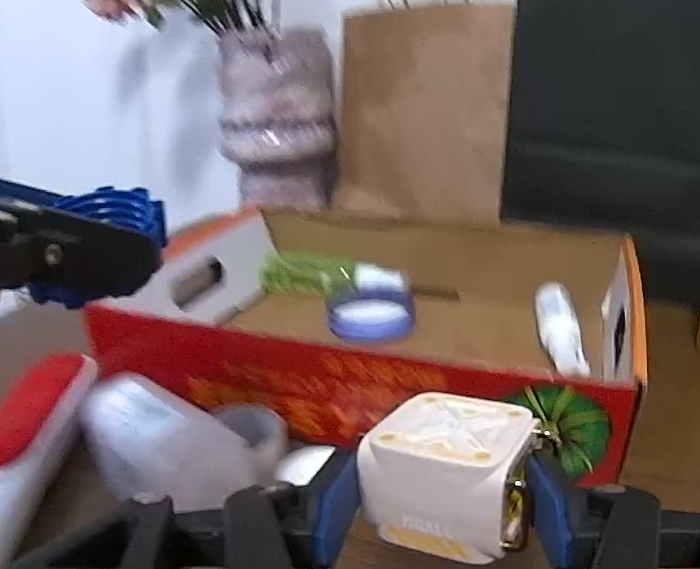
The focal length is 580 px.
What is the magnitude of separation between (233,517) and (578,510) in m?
0.059

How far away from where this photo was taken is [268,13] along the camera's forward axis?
0.690 m

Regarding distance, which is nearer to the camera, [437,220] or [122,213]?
[122,213]

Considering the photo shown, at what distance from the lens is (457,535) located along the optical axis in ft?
0.411

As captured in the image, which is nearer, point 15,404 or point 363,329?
point 15,404

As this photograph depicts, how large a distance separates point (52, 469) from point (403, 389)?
0.201 m

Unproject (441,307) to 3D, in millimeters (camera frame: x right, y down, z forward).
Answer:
(75, 19, 471)

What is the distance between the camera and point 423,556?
232 mm

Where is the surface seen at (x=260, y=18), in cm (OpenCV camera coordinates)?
(-10.6, -29.1, 58.6)

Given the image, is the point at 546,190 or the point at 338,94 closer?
the point at 546,190

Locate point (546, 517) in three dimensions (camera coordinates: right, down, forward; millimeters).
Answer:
(37, 45, 101)

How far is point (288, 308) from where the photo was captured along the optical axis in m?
0.482

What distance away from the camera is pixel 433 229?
0.475m

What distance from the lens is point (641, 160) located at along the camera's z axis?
43.9 centimetres

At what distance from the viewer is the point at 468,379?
9.83 inches

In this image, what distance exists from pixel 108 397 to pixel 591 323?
13.75 inches

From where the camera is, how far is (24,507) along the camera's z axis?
0.247 metres

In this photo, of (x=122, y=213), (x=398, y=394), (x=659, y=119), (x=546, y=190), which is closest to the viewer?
(x=122, y=213)

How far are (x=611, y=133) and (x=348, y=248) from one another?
250mm

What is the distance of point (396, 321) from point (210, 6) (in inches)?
16.90

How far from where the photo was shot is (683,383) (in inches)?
13.32

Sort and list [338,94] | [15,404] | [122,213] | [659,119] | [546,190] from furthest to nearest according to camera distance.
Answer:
[338,94], [546,190], [659,119], [15,404], [122,213]

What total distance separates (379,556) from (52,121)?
1063mm
